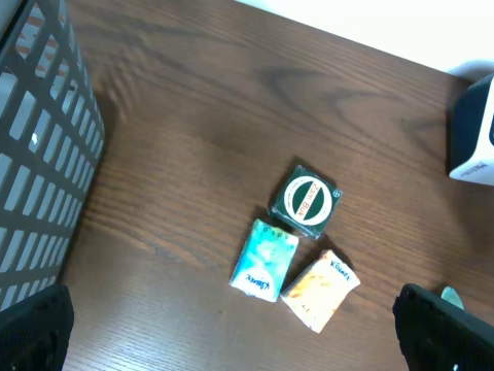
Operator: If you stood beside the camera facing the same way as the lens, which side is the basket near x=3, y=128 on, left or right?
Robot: left
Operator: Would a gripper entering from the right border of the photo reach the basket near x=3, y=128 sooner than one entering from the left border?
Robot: no
